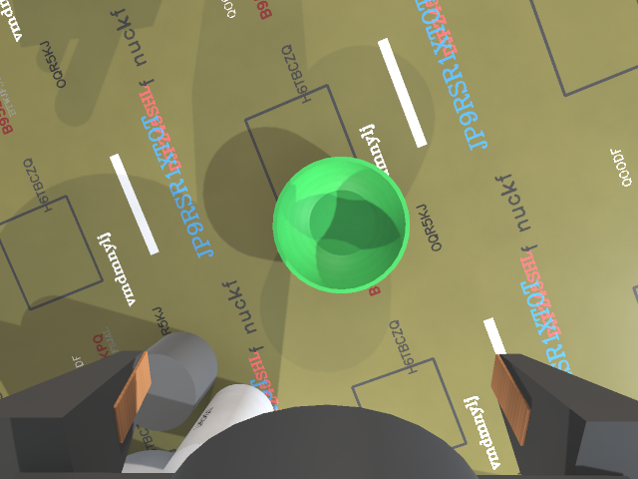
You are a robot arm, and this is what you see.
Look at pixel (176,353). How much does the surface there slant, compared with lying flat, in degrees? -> 90
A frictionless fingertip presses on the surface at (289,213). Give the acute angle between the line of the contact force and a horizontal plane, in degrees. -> 30
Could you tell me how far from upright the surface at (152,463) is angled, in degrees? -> 13
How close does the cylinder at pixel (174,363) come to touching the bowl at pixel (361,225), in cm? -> 9.8
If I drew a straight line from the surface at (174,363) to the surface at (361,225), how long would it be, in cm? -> 16.9
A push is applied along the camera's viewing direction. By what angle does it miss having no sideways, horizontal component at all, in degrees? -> 7
